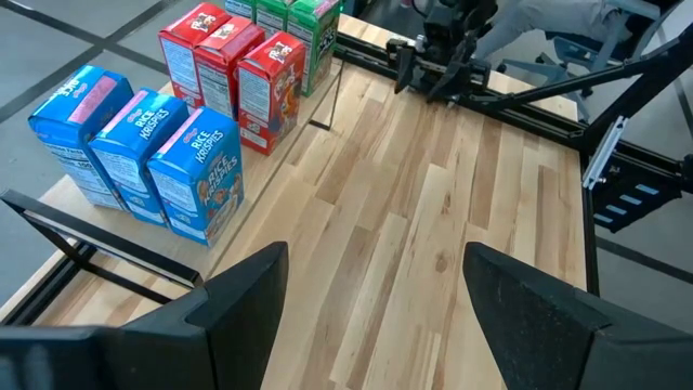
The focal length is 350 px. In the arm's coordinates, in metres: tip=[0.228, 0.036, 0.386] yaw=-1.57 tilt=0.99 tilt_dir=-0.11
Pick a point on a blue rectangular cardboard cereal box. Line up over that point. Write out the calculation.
Blue rectangular cardboard cereal box: pixel (153, 115)
Spot straight below the gripper: below the picture
Offset right in the picture: about -0.156 m
Offset up in the picture: about 0.177 m
Picture right, in the arm's axes = (cos(yaw), sin(yaw)) = (cos(-1.57), sin(-1.57)) = (0.001, -1.000)
Picture up, in the arm's axes = (-sin(yaw), cos(yaw)) = (1.000, 0.001)
Move = offset right * picture right + offset up * picture up = -0.156 * (0.001, -1.000) + 0.177 * (1.000, 0.001) = (0.177, 0.156) m
New position = tip + move = (0.228, 0.036) + (0.177, 0.156) = (0.405, 0.192) m
Distance to move = sqrt(0.177^2 + 0.156^2) = 0.236 m
Lined up before the move (within 0.02 m)? 0.236 >= 0.02, so no
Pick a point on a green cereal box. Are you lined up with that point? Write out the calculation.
Green cereal box: pixel (314, 31)
Spot straight below the gripper: below the picture
Offset right in the picture: about -0.032 m
Offset up in the picture: about 0.365 m
Picture right, in the arm's axes = (cos(yaw), sin(yaw)) = (cos(-1.57), sin(-1.57)) = (0.001, -1.000)
Picture up, in the arm's axes = (-sin(yaw), cos(yaw)) = (1.000, 0.001)
Move = offset right * picture right + offset up * picture up = -0.032 * (0.001, -1.000) + 0.365 * (1.000, 0.001) = (0.365, 0.032) m
New position = tip + move = (0.228, 0.036) + (0.365, 0.032) = (0.593, 0.068) m
Distance to move = sqrt(0.365^2 + 0.032^2) = 0.366 m
Lined up (within 0.02 m)? 0.366 >= 0.02, so no
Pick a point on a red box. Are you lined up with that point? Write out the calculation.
Red box: pixel (271, 68)
Spot straight below the gripper: below the picture
Offset right in the picture: about -0.070 m
Offset up in the picture: about 0.259 m
Picture right, in the arm's axes = (cos(yaw), sin(yaw)) = (cos(-1.57), sin(-1.57)) = (0.001, -1.000)
Picture up, in the arm's axes = (-sin(yaw), cos(yaw)) = (1.000, 0.001)
Move = offset right * picture right + offset up * picture up = -0.070 * (0.001, -1.000) + 0.259 * (1.000, 0.001) = (0.259, 0.070) m
New position = tip + move = (0.228, 0.036) + (0.259, 0.070) = (0.487, 0.106) m
Distance to move = sqrt(0.259^2 + 0.070^2) = 0.268 m
Lined up (within 0.02 m)? 0.268 >= 0.02, so no
